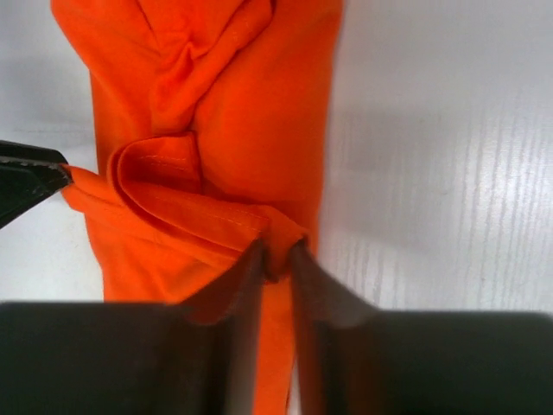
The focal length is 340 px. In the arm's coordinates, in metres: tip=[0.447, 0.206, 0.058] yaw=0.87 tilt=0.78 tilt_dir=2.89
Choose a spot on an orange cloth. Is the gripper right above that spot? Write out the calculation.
Orange cloth: at (210, 88)
Going straight down, the gripper lands at: (311, 221)
Error right in the picture ~ -0.053 m
Error up in the picture ~ 0.075 m
Picture right, in the arm's axes = (cos(yaw), sin(yaw)) = (cos(0.87), sin(0.87)) = (0.645, 0.764)
Picture up, in the arm's axes = (-sin(yaw), cos(yaw)) = (-0.764, 0.645)
Move = error right * picture right + error up * picture up = -0.053 * (0.645, 0.764) + 0.075 * (-0.764, 0.645) = (-0.091, 0.008) m
Target = tip + move = (0.447, 0.206) + (-0.091, 0.008) = (0.356, 0.214) m
Distance to move = sqrt((-0.091)**2 + 0.008**2) = 0.091 m
Lined up (within 0.02 m)? 0.091 >= 0.02, so no
